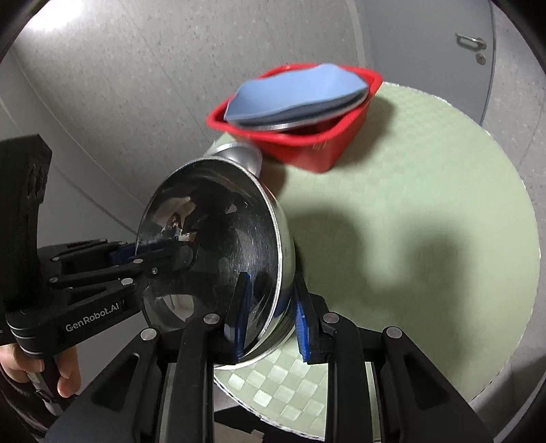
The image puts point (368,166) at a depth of 0.229 m.
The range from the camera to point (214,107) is 0.913 m.
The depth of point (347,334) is 0.066 m.
